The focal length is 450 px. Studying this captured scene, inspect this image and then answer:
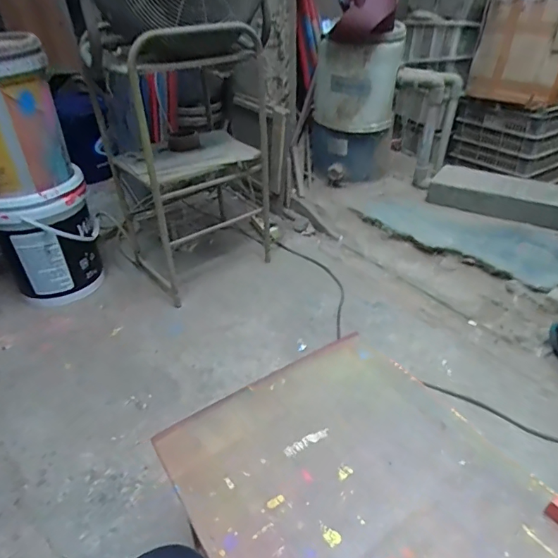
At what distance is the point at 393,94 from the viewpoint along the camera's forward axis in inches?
68.18

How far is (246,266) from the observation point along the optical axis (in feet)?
4.986

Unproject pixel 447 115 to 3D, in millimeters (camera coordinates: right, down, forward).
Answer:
(669, -652, 1771)

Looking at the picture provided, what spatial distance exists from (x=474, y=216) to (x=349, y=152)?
55.4 cm

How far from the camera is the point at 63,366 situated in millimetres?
1120

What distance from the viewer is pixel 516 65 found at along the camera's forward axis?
173.9cm

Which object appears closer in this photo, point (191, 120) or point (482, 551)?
point (482, 551)

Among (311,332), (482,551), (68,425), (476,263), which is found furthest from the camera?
(476,263)

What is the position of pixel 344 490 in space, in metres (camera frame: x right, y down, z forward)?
(0.085, 0.272, 0.573)

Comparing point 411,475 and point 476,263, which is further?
point 476,263

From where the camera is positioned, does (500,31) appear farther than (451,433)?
Yes

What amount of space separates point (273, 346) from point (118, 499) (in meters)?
0.530

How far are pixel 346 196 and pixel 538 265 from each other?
2.450 ft

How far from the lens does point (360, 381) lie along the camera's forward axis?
2.358 feet

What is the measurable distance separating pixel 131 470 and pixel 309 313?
647mm

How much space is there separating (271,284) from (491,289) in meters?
0.676

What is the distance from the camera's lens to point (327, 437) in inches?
25.11

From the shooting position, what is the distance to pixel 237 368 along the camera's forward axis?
3.885 feet

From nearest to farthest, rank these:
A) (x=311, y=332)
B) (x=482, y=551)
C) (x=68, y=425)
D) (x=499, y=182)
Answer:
(x=482, y=551), (x=68, y=425), (x=311, y=332), (x=499, y=182)

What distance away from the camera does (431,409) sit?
66.8 centimetres

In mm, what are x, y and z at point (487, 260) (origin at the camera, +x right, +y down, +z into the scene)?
(672, -60, 1436)

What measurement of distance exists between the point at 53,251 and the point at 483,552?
3.994 ft

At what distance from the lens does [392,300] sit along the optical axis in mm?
1365
